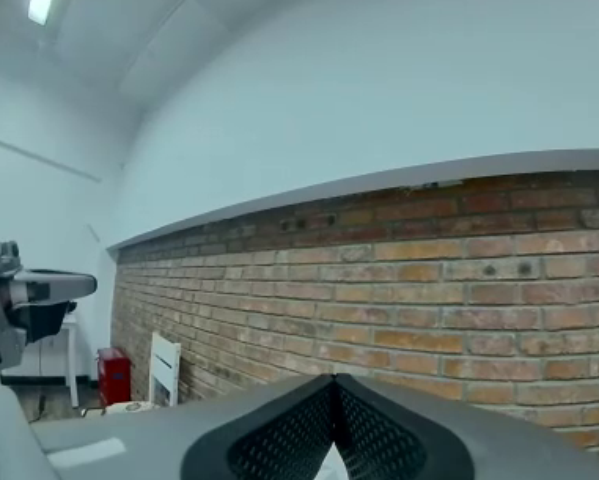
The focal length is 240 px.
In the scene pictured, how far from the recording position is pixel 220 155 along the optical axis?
1001mm

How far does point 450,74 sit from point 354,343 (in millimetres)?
775

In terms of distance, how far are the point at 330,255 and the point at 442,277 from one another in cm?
33.4

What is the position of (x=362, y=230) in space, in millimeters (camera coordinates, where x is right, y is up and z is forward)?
(184, 29, 675)

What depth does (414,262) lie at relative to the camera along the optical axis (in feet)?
1.843

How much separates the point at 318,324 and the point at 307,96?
759mm

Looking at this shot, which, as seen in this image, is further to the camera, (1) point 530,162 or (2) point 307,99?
(2) point 307,99

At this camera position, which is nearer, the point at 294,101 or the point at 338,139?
the point at 338,139

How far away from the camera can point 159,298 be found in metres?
1.404

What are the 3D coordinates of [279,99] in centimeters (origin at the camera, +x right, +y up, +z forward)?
(-9.1, 53.8, 85.5)

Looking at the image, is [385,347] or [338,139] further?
[338,139]

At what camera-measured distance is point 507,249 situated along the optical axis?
42.5cm

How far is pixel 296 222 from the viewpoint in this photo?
84.0 cm

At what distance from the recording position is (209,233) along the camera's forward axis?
1177mm

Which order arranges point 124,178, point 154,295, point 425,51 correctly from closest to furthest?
point 425,51
point 154,295
point 124,178

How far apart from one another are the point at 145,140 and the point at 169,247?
4.425ft

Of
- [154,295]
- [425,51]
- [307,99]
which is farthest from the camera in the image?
[154,295]

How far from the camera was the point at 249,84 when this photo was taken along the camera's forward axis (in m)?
1.049

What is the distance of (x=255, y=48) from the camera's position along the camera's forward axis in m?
1.172

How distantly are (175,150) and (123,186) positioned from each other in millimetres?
1292

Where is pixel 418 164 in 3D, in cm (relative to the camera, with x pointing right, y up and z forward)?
(26.2, 17.5, 47.6)

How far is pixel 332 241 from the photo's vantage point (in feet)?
2.391

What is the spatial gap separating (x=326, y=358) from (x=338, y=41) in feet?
3.663
